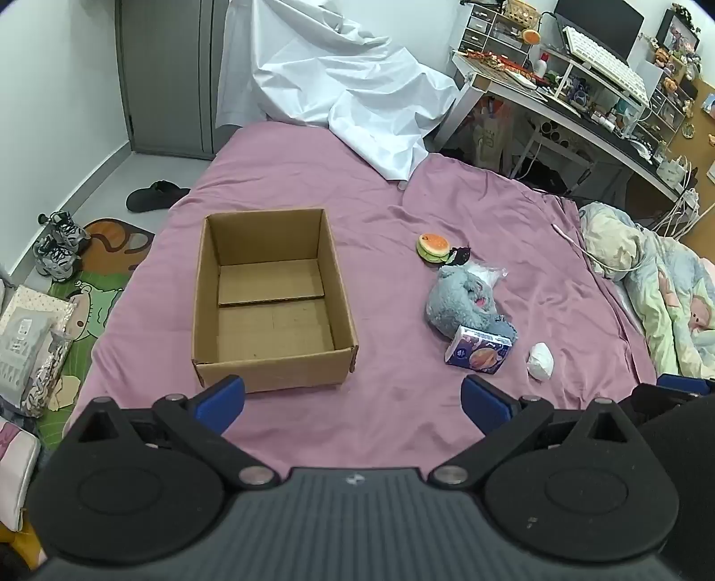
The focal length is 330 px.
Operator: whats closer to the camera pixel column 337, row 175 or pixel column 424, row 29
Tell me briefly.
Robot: Pixel column 337, row 175, I think.
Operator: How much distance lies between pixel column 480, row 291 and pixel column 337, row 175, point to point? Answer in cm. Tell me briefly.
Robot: They're about 36.4 cm apart.
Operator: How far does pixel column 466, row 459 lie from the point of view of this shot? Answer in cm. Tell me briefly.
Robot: 6.6 cm, roughly.
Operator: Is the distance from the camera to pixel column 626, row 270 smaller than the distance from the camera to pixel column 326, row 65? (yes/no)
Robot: Yes
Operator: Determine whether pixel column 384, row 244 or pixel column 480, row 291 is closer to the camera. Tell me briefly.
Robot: It looks like pixel column 480, row 291 is nearer.
